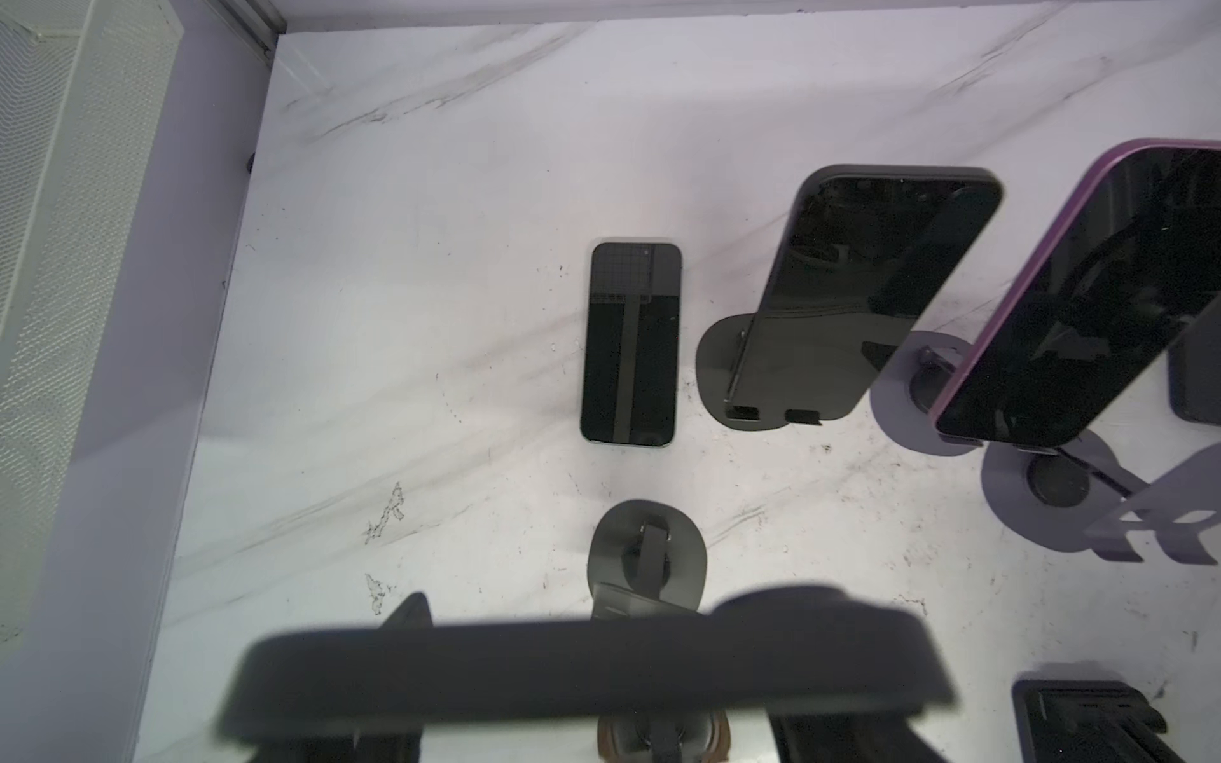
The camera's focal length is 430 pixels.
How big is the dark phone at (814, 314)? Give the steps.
Real size ~ 15.3 cm
Endpoints: (741, 419), (920, 167)
Size in pixels = sqrt((920 - 741)**2 + (419 - 167)**2) = 309 px
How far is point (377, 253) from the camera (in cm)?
37.0
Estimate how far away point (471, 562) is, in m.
0.320
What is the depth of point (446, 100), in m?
0.387
